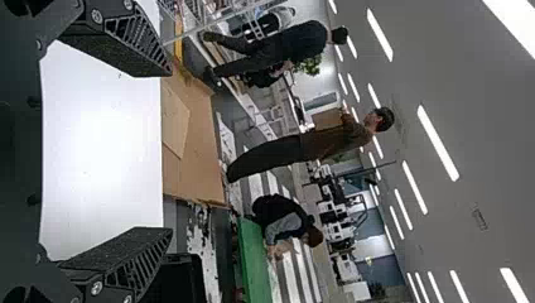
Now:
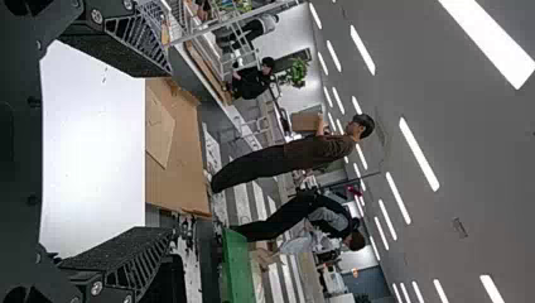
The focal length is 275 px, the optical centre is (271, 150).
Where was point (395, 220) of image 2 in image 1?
[411, 209]
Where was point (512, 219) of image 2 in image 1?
out of view
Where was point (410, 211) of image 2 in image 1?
[427, 201]
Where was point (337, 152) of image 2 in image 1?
[353, 140]
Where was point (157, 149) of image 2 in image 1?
[173, 140]
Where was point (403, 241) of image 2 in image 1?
[419, 231]
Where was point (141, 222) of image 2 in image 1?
[159, 218]
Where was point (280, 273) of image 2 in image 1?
[294, 261]
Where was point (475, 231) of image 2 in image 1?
[496, 223]
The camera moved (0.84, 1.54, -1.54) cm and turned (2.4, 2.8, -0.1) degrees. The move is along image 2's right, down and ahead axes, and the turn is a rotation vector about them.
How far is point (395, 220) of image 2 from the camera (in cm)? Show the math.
In image 1: (411, 209)
Lens distortion: small
Without the rotation = (411, 209) rotated by (-2.4, -2.8, 0.1) degrees = (396, 220)
Parallax in x = 396 - 395 = 1 px, too small to triangulate
Estimated depth ≈ 729.1 cm
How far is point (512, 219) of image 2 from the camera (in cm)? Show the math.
In image 1: out of view, so can't triangulate
Estimated depth ≈ 254.2 cm
